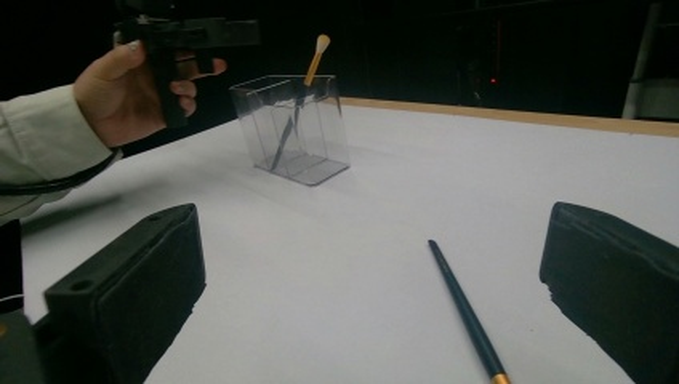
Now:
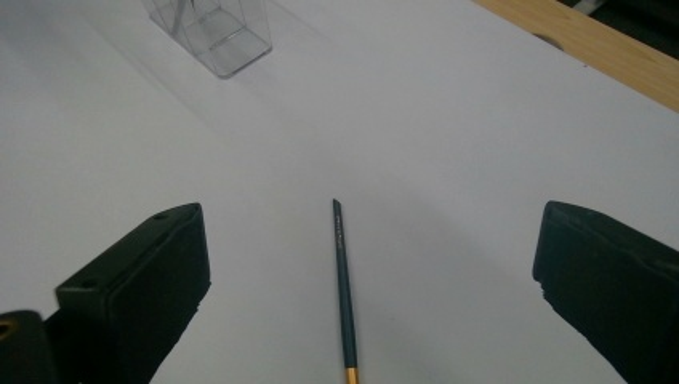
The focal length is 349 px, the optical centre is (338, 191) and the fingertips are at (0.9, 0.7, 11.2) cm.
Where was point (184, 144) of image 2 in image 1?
[283, 227]
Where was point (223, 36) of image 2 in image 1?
[309, 165]
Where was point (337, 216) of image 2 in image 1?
[435, 251]
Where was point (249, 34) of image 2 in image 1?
[330, 162]
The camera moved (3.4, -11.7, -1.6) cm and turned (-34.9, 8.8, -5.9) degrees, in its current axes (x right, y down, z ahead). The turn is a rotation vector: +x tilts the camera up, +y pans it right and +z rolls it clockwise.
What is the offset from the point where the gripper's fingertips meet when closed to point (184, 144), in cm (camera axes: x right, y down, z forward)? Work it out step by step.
In image 1: (283, 227)
Lens distortion: small
With the camera's turn undone = (283, 227) rotated by (34.9, -8.8, 5.9) degrees = (221, -17)
Shift in y = -17 - 144 = -161 px
Pixels from centre = -17 - 191 = -208 px
Depth = (focal length · move down - pixels from centre · move ahead) / shift = (349 · (-11.7) - (-208) · (-1.6)) / (-161) = (-4083.3 - 332.8) / (-161) = -4416.1 / (-161) = 27.4 cm
Right of the camera = (x - centre x) · depth / focal length = (184 - 338) · 27.4 / 349 = -12.1 cm
Down from the camera = (y - centre y) · depth / focal length = (144 - 191) · 27.4 / 349 = -3.7 cm
From the fingertips = (right, down, depth) - fingertips = (-12.1, -3.7, 27.4) - (0.9, 0.7, 11.2) = (-13.0, -4.4, 16.2) cm
Would the fingertips close on that exact spot? no
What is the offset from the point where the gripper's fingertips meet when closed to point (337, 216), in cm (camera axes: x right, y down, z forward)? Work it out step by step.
In image 1: (435, 251)
Lens distortion: small
With the camera's turn undone = (435, 251) rotated by (34.9, -8.8, 5.9) degrees = (388, 37)
Shift in y = 37 - 216 = -179 px
Pixels from centre = 37 - 191 = -154 px
Depth = (focal length · move down - pixels from centre · move ahead) / shift = (349 · (-11.7) - (-154) · (-1.6)) / (-179) = (-4083.3 - 246.4) / (-179) = -4329.7 / (-179) = 24.2 cm
Right of the camera = (x - centre x) · depth / focal length = (337 - 338) · 24.2 / 349 = -0.1 cm
Down from the camera = (y - centre y) · depth / focal length = (216 - 191) · 24.2 / 349 = 1.7 cm
From the fingertips = (right, down, depth) - fingertips = (-0.1, 1.7, 24.2) - (0.9, 0.7, 11.2) = (-1.0, 1.0, 13.0) cm
Would the fingertips close on that exact spot? no
